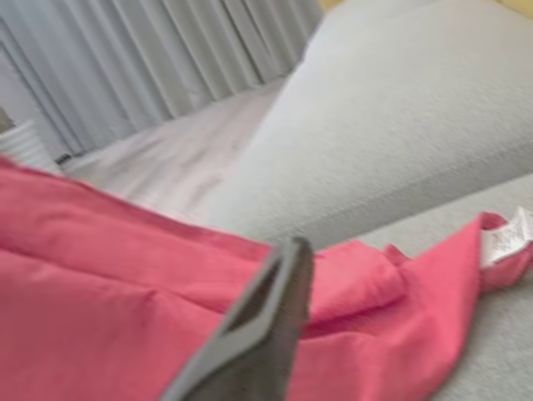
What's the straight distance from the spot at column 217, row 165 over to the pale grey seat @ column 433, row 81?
1.70 meters

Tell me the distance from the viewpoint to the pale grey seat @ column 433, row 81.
0.74 meters

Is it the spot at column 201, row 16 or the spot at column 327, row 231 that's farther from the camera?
the spot at column 201, row 16

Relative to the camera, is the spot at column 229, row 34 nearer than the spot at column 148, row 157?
no

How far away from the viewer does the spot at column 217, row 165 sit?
2.40 meters

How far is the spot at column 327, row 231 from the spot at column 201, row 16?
3.27 meters

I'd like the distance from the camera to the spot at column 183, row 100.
3.86 meters

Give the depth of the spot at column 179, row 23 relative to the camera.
3.69 meters

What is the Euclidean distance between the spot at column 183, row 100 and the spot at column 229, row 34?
0.51 meters

